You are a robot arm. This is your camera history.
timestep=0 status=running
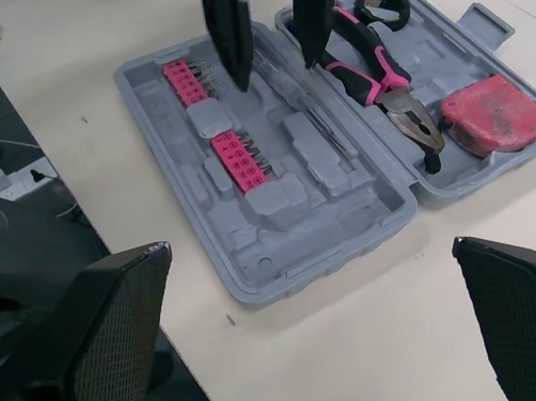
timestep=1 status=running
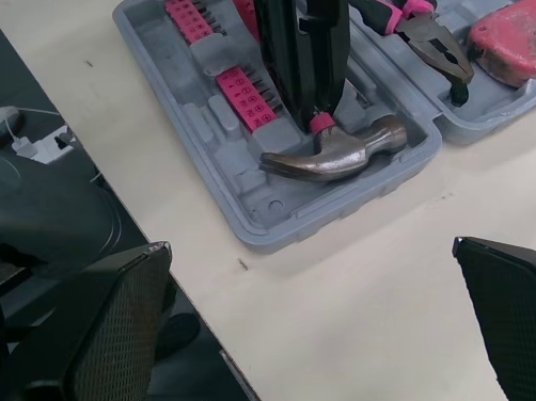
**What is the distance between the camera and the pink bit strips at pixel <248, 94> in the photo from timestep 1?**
9.6 in

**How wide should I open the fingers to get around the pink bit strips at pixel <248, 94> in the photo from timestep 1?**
0.7 in

